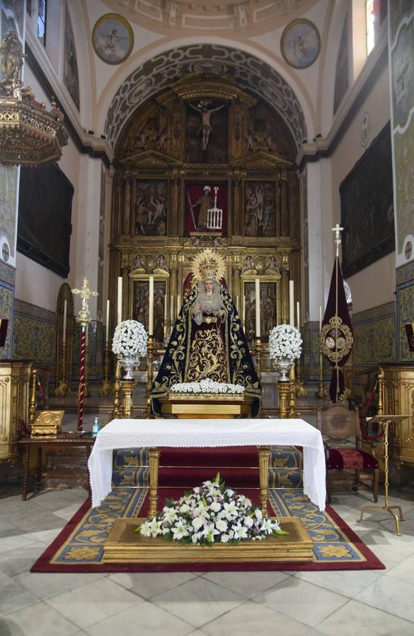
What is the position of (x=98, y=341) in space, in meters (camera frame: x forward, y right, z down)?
(13.47, -2.98, 0.65)

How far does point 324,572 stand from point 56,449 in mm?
4076

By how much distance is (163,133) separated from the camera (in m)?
15.7

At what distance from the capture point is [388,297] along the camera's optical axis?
9.23 m

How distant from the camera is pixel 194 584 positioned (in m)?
3.45

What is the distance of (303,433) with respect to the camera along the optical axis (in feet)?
14.3

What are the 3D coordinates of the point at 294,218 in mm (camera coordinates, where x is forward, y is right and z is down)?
(15289, 2738, -3103)

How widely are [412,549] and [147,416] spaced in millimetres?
3829

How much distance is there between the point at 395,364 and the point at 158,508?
10.6ft

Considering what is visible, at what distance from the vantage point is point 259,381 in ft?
23.6

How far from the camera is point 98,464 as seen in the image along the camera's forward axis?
14.5 feet

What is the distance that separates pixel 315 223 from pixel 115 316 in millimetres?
6534

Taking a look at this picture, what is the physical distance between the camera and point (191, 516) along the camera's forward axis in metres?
4.02

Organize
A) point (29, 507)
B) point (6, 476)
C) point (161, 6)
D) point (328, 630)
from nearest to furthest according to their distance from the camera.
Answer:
point (328, 630) < point (29, 507) < point (6, 476) < point (161, 6)

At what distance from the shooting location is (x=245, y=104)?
15.7 m

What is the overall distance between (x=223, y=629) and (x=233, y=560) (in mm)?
917

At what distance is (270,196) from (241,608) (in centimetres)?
1376

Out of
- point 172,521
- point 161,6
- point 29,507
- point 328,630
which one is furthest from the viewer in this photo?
point 161,6

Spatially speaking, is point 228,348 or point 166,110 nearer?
point 228,348

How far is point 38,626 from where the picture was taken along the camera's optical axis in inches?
114

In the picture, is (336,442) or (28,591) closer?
(28,591)

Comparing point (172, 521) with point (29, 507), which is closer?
point (172, 521)

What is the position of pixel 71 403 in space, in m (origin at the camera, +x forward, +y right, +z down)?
(9.73, -2.70, 1.69)
